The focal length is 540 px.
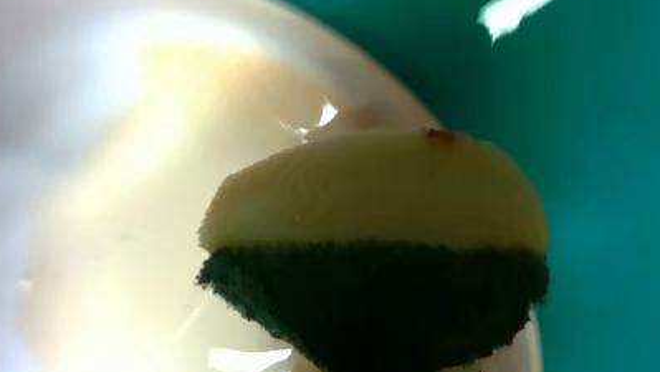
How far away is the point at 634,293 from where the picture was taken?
12.0cm

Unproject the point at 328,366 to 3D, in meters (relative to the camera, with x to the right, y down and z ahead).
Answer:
(0.000, 0.024, 0.072)

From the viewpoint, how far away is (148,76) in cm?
12.7

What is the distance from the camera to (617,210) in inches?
4.58

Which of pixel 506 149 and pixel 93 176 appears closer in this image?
pixel 506 149

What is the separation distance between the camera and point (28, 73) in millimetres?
136

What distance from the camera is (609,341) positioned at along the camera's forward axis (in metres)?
0.124

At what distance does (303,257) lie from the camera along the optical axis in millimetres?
70

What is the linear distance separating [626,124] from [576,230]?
0.086 ft

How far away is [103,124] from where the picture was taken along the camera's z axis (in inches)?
5.32

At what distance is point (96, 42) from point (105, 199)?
3.8cm

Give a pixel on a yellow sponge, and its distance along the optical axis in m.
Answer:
(373, 209), 0.071 m

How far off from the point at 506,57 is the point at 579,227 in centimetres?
4.3

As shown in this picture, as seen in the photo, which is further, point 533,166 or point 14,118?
point 14,118

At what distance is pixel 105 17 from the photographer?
12.8 centimetres

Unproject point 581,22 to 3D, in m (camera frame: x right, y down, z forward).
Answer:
(0.053, -0.035, 0.109)
